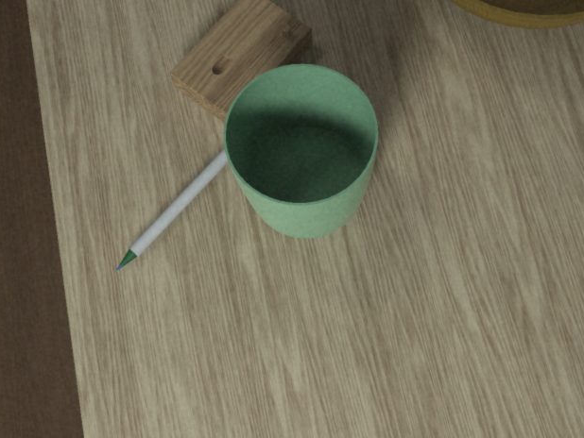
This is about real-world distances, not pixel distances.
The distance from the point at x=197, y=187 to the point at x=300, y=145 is 7.1 centimetres.
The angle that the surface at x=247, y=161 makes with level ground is 83 degrees.
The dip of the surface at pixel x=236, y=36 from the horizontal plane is 0 degrees.
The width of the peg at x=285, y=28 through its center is 0.6 centimetres.
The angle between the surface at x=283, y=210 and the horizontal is 88 degrees.
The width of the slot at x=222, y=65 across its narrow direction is 0.8 centimetres.
